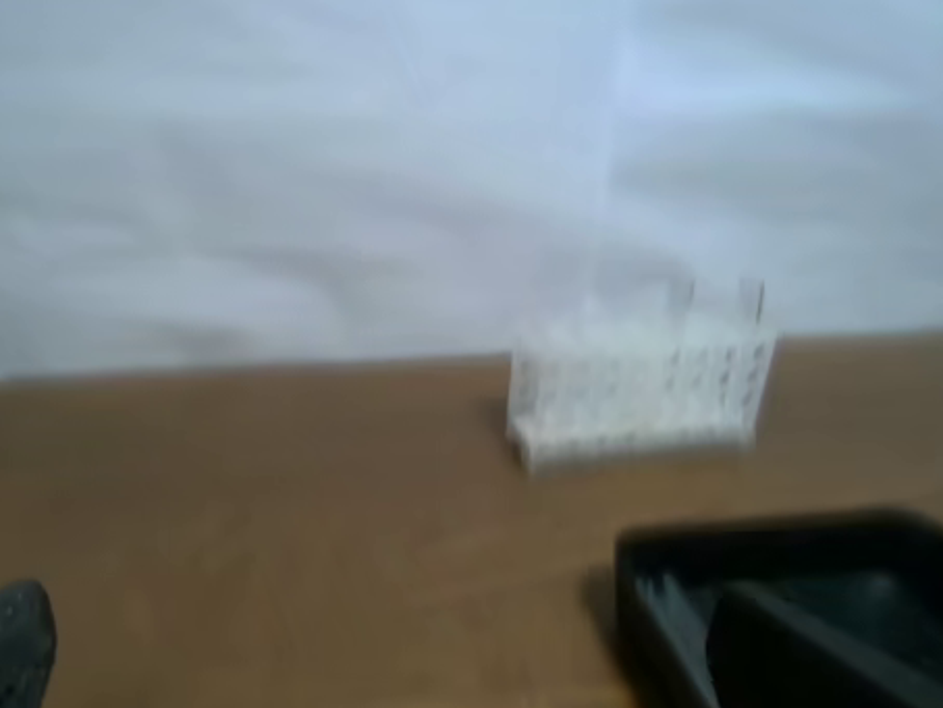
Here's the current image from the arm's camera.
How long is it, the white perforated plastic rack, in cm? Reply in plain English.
Estimated 19.0 cm.
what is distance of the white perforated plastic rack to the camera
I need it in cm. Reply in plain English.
It's about 47.7 cm away.
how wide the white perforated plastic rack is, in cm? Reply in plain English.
Something like 9.8 cm.
